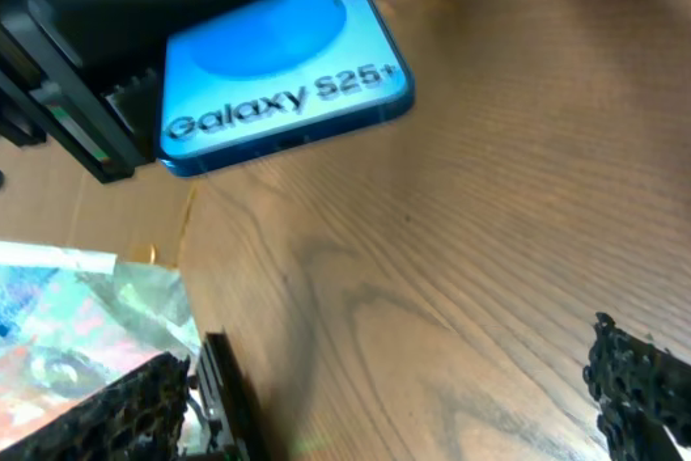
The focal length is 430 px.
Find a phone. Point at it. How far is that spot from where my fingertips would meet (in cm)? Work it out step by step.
Where the fingertips would meet: at (370, 379), depth ~ 9.5 cm
Phone: at (287, 75), depth ~ 12.2 cm
Forward = object depth - fingertip depth = 12.2 - 9.5 = 2.7 cm
Right of the fingertips ~ -2.4 cm
Down from the fingertips ~ -7.8 cm
Straight-line distance = sqrt(forward**2 + right**2 + down**2) = sqrt(2.7**2 + (-2.4)**2 + (-7.8)**2) = 8.6 cm
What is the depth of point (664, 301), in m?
0.149
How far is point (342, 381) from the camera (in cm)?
29.8
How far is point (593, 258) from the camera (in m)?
0.172
